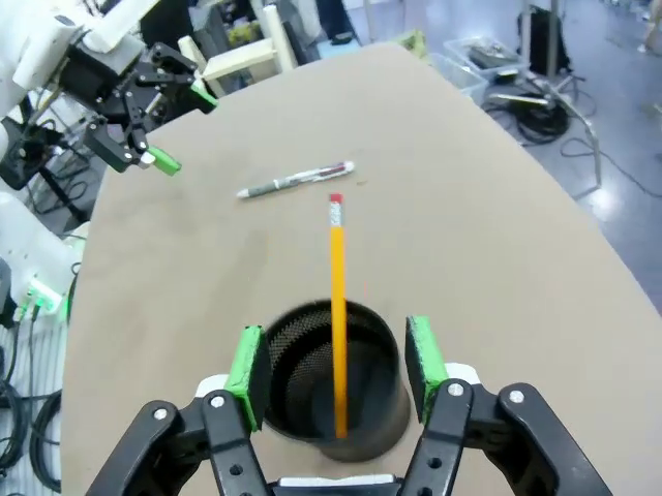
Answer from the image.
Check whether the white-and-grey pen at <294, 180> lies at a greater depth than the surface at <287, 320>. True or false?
True.
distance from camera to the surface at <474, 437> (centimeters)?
9.5cm.
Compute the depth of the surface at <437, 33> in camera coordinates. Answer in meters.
2.386m.
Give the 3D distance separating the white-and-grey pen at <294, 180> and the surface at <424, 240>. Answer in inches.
6.7in.
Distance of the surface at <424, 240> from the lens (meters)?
0.338m.
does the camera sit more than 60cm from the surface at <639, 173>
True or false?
True.
